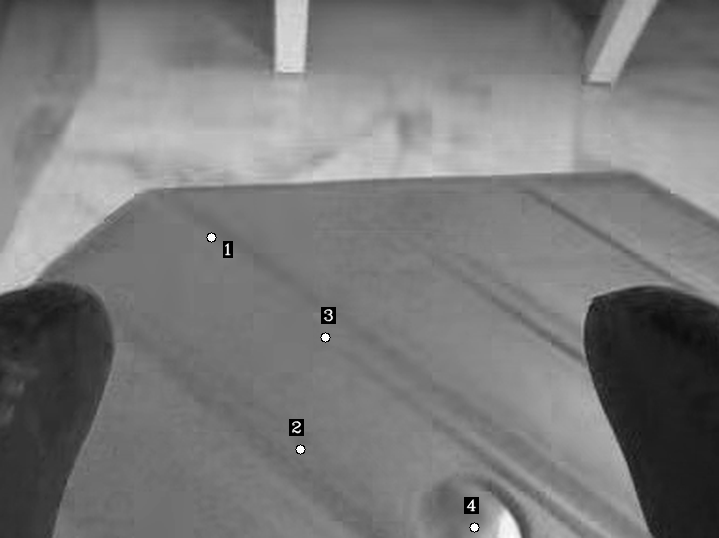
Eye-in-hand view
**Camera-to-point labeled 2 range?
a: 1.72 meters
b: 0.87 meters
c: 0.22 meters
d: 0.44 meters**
c

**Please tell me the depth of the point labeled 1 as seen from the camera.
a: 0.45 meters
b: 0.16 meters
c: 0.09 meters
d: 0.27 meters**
d

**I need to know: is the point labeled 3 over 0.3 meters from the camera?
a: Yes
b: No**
b

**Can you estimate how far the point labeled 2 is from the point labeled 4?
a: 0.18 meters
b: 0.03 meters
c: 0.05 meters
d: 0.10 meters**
c

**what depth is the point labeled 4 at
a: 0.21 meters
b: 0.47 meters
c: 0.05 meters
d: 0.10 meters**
a

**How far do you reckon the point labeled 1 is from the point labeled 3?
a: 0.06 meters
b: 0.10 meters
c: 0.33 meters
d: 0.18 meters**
a

